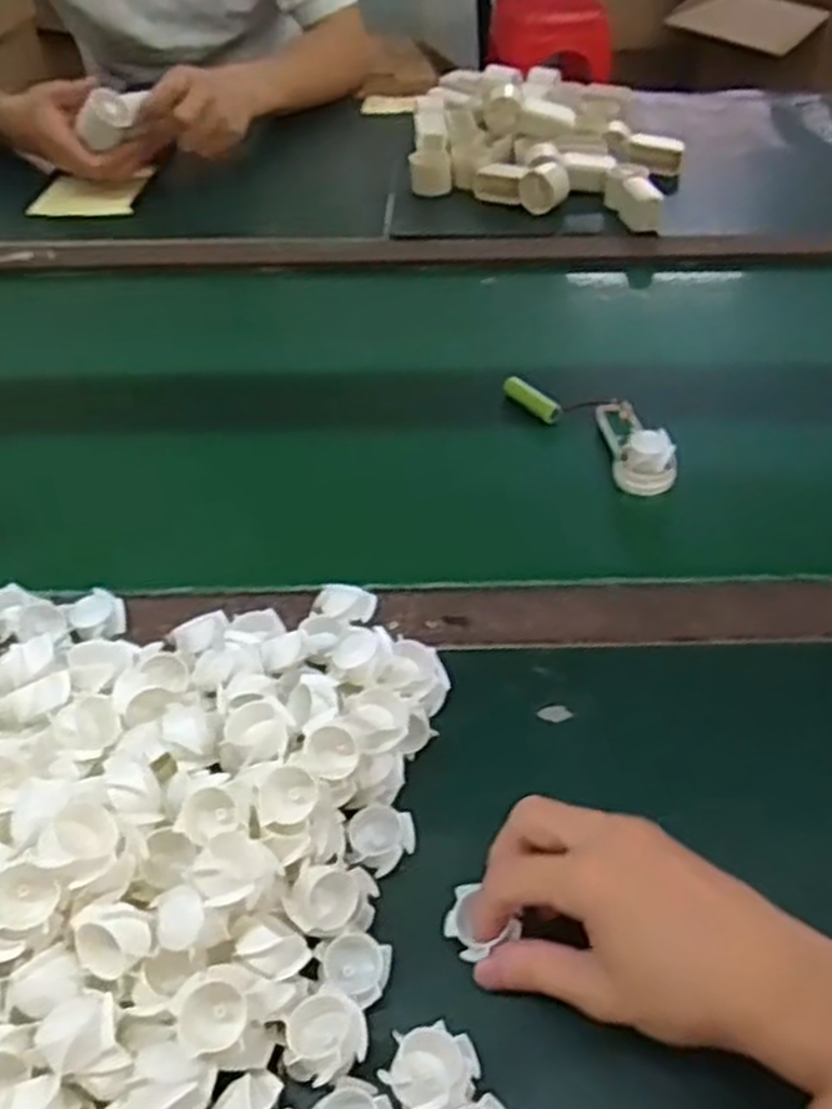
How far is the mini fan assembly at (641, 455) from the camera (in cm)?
60.1
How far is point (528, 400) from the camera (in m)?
0.642
